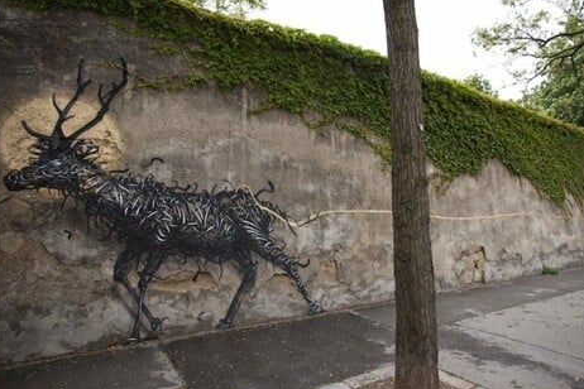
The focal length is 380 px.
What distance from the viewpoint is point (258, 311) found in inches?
197

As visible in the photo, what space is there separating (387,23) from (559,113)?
58.3ft

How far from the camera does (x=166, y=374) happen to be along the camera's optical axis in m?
3.55

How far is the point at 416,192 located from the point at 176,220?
2965 mm

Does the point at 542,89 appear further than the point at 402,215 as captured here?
Yes

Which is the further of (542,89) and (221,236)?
(542,89)

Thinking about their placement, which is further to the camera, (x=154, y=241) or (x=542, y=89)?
(x=542, y=89)

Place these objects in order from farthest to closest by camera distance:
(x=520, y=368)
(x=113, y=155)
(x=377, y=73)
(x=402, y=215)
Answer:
1. (x=377, y=73)
2. (x=113, y=155)
3. (x=520, y=368)
4. (x=402, y=215)

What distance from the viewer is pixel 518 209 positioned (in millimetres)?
8079

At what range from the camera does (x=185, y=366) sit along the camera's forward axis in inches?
146

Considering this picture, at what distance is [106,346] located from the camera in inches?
166

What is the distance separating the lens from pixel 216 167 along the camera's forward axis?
4832mm

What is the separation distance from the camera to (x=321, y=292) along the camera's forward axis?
217 inches

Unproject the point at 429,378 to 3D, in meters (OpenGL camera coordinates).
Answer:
(0.89, -1.19, -2.46)

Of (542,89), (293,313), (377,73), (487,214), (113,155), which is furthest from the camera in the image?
(542,89)

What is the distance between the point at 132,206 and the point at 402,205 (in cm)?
307

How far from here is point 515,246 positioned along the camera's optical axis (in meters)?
7.90

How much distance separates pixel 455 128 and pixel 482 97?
1.19 metres

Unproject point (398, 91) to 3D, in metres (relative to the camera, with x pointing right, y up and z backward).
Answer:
(0.75, 0.73, -2.61)

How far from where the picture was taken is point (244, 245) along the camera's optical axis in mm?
4940

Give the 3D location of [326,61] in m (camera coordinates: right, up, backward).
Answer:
(0.54, 2.06, -5.80)

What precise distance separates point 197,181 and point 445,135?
4766 mm

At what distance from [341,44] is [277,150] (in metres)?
2.11
